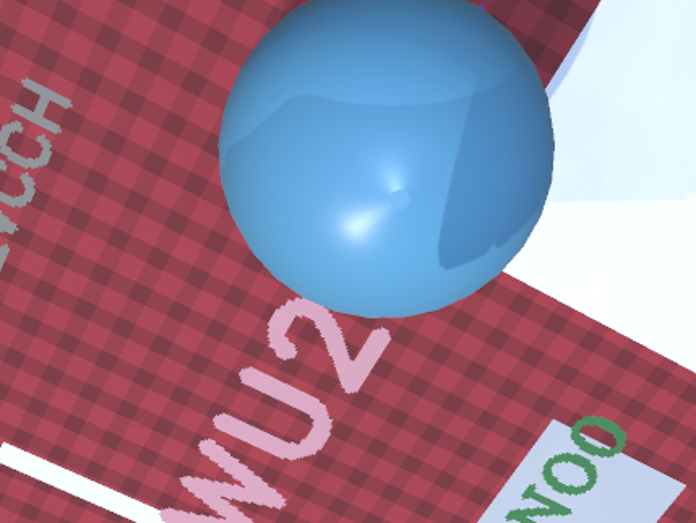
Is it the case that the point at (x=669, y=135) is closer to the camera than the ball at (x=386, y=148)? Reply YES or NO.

NO

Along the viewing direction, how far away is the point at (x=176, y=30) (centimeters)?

Close to 19.9 centimeters.

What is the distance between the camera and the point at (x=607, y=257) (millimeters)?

It's roughly 223 millimeters from the lens.

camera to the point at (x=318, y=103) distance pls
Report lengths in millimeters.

Approximately 146 millimeters.

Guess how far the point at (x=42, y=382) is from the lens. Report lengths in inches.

Roughly 9.0 inches from the viewpoint.

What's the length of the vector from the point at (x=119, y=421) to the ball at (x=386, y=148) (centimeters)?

Looks like 12.9 centimeters.

